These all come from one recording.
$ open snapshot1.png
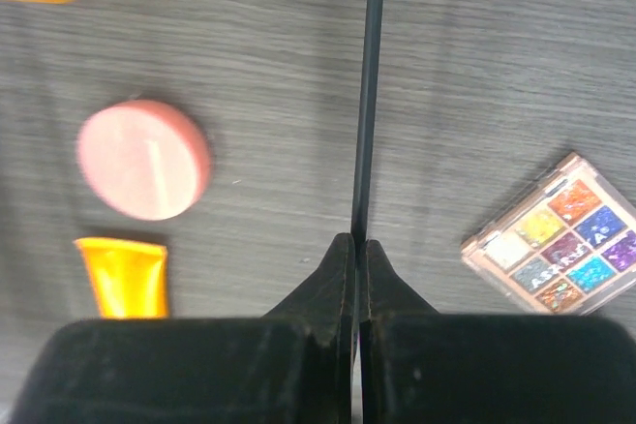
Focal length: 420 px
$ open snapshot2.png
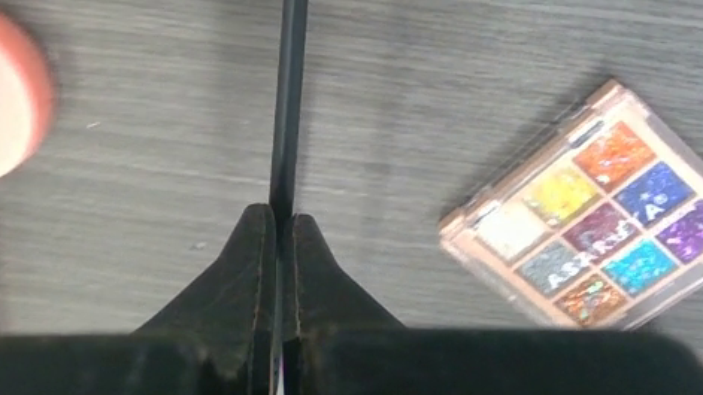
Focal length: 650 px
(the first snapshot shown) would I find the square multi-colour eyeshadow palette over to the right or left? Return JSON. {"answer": "right"}
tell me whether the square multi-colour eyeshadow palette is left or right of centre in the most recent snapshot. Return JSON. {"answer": "right"}
